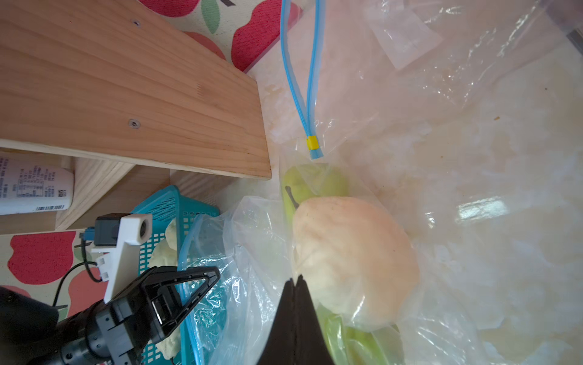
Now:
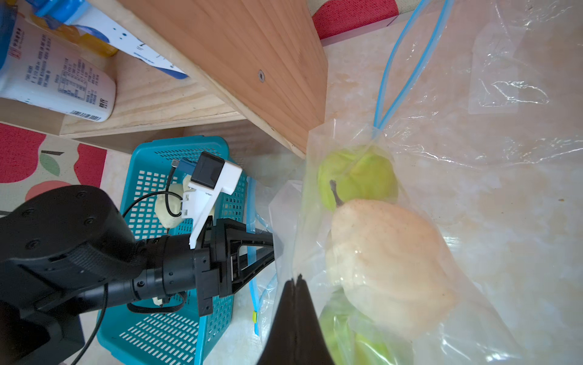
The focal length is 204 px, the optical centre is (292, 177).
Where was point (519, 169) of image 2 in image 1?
[443, 104]
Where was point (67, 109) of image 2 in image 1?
[31, 208]
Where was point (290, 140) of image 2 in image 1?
[203, 166]
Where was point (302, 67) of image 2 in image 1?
[207, 98]
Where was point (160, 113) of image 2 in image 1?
[91, 184]
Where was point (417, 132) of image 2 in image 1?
[340, 109]
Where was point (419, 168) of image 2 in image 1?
[351, 144]
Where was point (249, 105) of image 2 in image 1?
[119, 152]
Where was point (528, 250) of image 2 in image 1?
[481, 188]
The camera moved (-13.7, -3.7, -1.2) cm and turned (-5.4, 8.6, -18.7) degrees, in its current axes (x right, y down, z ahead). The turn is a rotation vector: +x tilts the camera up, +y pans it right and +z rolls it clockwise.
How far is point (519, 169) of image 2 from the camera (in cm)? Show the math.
In image 1: (443, 104)
Lens distortion: small
Without the rotation = (443, 104) rotated by (5.4, -8.6, 18.7) degrees = (420, 135)
Disparity in x = 420 - 519 = -99 px
Pixels from centre = 420 - 292 = 128 px
Depth = (focal length * move right - pixels from centre * move ahead) / disparity = (204 * (-13.7) - 128 * (-1.2)) / (-99) = (-2794.8 - (-153.6)) / (-99) = -2641.2 / (-99) = 26.7 cm
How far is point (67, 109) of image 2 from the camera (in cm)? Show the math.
In image 1: (31, 208)
Lens distortion: small
Without the rotation = (31, 208) rotated by (5.4, -8.6, 18.7) degrees = (-65, 81)
Disparity in x = -65 - 67 = -132 px
Pixels from centre = -65 - 292 = -357 px
Depth = (focal length * move right - pixels from centre * move ahead) / disparity = (204 * (-13.7) - (-357) * (-1.2)) / (-132) = (-2794.8 - 428.4) / (-132) = -3223.2 / (-132) = 24.4 cm
